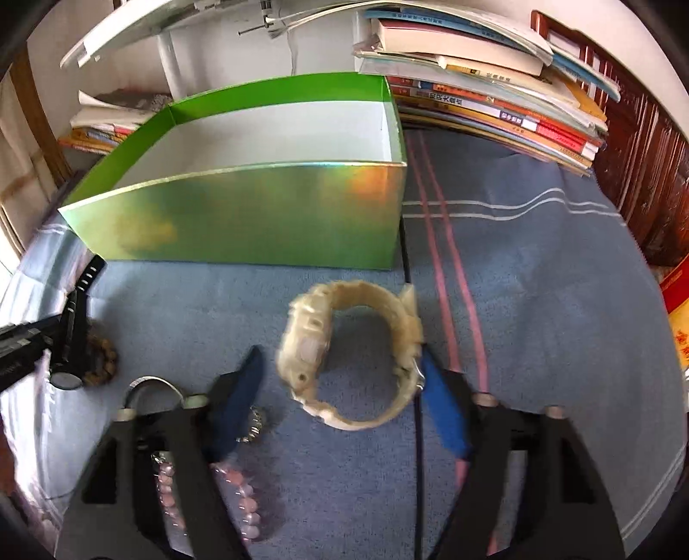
[INFO] the green box at (241,216)–the cream-white watch at (302,345) distance: 8 cm
[INFO] the cream-white watch at (302,345) camera depth: 9 cm
[INFO] viewer distance to the green box at (241,216): 13 cm
[INFO] the point at (519,327) range from camera: 12 cm
[INFO] the point at (175,271) depth from viewpoint: 17 cm
[INFO] the point at (299,228) vs the point at (298,353) farther: the point at (299,228)
[INFO] camera-to-point at (485,225) distance: 18 cm
